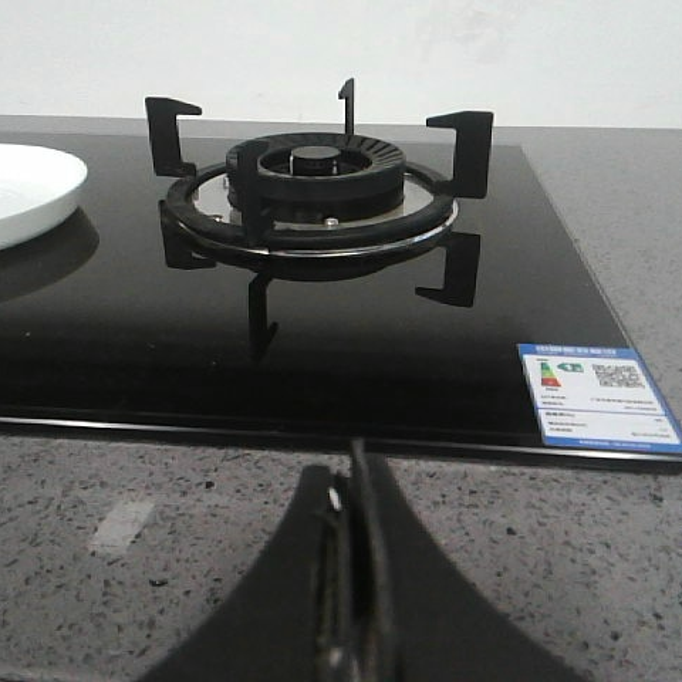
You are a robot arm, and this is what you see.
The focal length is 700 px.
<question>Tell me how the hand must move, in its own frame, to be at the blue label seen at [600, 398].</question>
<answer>Right: 9.1cm, down: 4.2cm and forward: 12.8cm</answer>
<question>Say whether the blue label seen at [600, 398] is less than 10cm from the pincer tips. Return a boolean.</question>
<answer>False</answer>
